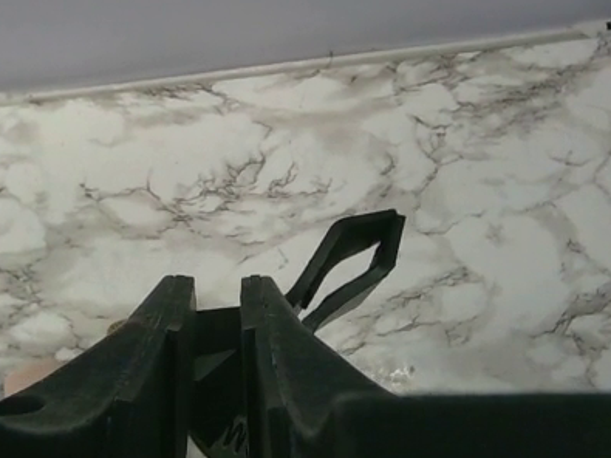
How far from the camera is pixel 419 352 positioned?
0.46m

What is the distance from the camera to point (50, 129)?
0.48 metres

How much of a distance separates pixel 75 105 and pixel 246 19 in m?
0.16

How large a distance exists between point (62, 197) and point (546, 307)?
0.38m

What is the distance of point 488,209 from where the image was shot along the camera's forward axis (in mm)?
492

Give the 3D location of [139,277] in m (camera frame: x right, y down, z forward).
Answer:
(-0.127, 0.037, 0.455)

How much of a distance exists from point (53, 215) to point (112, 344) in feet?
1.32

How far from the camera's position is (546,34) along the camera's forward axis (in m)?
0.54

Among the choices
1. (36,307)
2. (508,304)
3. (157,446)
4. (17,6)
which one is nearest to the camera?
(157,446)

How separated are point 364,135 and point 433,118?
0.198 feet

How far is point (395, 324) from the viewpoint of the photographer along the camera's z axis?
0.46 m

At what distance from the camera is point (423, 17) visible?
1.645 ft

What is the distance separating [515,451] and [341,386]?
0.162 feet

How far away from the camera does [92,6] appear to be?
412mm

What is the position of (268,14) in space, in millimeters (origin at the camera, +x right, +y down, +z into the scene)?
(-29, -164, 460)

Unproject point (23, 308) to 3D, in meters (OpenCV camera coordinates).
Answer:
(-0.213, 0.060, 0.441)

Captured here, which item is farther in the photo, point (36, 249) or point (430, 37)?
point (430, 37)

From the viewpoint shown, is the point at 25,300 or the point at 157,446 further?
the point at 25,300

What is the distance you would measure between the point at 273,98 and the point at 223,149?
6.2 centimetres

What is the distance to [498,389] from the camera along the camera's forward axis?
1.494 feet

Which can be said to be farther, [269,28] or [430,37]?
[430,37]

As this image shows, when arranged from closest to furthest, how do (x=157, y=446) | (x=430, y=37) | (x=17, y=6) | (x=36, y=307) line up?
(x=157, y=446), (x=17, y=6), (x=36, y=307), (x=430, y=37)

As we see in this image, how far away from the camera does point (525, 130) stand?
51.4 cm
